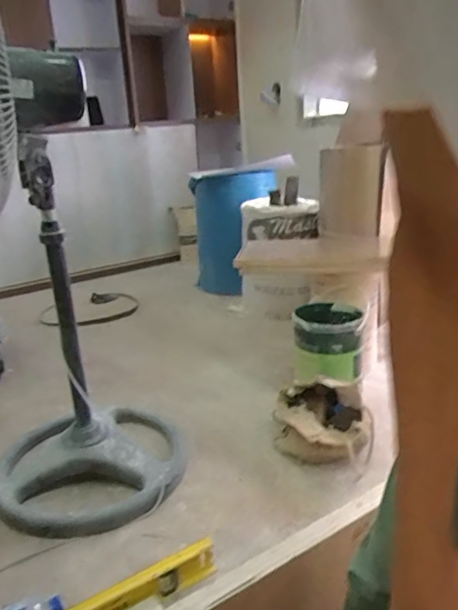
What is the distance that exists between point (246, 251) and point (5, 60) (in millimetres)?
1065

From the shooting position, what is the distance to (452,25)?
8.64 inches

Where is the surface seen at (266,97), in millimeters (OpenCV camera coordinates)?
(192, -1097, 2650)

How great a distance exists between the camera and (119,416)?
1.169m

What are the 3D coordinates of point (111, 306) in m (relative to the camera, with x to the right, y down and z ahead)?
(-0.514, 0.010, 2.126)

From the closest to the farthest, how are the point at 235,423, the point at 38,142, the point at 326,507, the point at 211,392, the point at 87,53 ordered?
the point at 38,142
the point at 326,507
the point at 235,423
the point at 211,392
the point at 87,53

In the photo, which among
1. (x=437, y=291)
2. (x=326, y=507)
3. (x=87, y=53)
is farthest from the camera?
(x=87, y=53)

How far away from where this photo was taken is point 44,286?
2.272 metres

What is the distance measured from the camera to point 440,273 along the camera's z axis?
0.358 meters

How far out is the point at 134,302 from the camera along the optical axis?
2273 millimetres

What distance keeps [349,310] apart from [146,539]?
0.740m

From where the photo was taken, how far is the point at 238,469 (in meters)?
1.015

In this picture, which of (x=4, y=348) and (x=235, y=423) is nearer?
(x=235, y=423)

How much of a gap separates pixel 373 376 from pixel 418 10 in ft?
3.929

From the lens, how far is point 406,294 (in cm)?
37.9

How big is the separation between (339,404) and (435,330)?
0.775 m

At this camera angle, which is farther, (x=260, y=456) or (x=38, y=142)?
(x=260, y=456)

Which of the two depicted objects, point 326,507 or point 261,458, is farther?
point 261,458

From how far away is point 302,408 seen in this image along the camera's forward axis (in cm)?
106.7

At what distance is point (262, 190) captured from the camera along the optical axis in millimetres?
2060

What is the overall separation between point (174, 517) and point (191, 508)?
0.036 meters

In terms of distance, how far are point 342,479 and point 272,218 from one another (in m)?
0.979

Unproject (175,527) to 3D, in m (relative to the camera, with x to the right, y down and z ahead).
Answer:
(-0.096, 0.399, 0.878)
